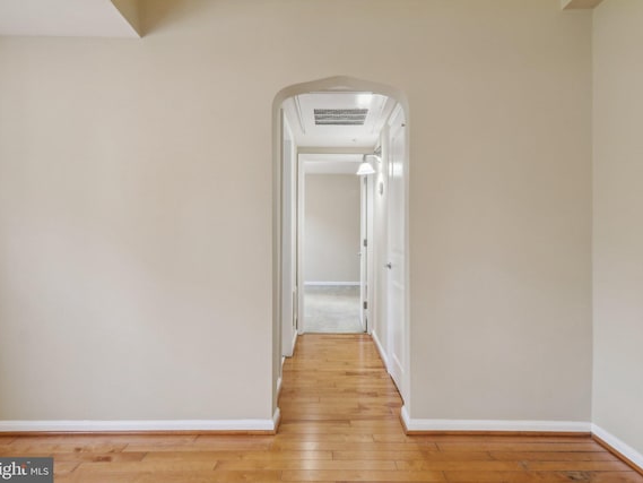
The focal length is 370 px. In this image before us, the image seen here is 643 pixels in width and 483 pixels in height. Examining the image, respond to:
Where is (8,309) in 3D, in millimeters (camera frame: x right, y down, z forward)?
(-1827, 397, 2222)

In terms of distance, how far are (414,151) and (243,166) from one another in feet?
3.33

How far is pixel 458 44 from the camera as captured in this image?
6.98 feet

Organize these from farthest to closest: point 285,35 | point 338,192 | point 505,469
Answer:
point 338,192 > point 285,35 > point 505,469

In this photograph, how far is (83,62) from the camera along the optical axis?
86.6 inches

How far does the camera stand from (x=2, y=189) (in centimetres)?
221

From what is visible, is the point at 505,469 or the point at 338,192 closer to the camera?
the point at 505,469

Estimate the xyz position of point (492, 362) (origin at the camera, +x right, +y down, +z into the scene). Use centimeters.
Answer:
(101, 72, 213)

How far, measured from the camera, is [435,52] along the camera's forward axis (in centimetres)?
214

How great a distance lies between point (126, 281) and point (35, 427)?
3.26ft

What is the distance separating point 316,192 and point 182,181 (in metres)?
6.71

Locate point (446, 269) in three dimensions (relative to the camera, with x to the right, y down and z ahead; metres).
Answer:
(0.75, 0.17, 2.14)

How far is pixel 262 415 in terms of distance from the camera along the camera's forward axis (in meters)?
2.18

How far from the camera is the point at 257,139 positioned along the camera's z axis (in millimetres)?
2180

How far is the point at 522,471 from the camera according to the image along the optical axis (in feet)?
5.87

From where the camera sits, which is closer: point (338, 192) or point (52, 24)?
point (52, 24)

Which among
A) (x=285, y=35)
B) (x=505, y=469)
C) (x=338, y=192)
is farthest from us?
(x=338, y=192)

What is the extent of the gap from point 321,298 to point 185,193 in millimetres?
5153

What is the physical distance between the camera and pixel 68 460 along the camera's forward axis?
77.2 inches

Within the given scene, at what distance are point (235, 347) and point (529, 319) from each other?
1.75 m

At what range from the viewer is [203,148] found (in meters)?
2.19

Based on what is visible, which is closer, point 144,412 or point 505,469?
point 505,469

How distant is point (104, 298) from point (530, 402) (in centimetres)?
260
